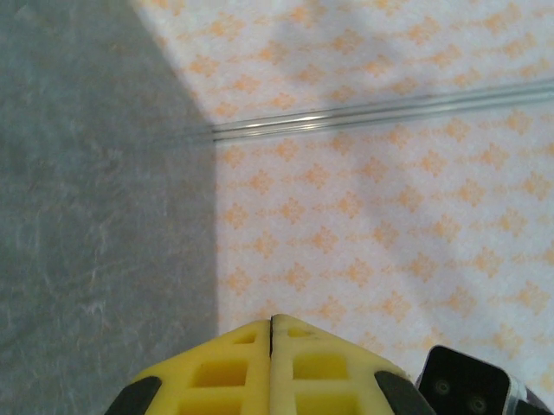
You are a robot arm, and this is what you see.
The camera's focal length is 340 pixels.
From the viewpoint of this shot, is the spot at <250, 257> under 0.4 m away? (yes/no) No
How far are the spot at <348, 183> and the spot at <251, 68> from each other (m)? Around 0.311 m.
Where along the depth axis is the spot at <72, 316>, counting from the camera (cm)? Somewhere near 27.6 cm.
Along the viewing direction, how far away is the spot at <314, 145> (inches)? It's about 30.4 in away.
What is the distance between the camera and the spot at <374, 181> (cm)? It's roughly 73.2 cm from the lens.
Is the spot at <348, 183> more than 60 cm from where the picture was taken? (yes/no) Yes
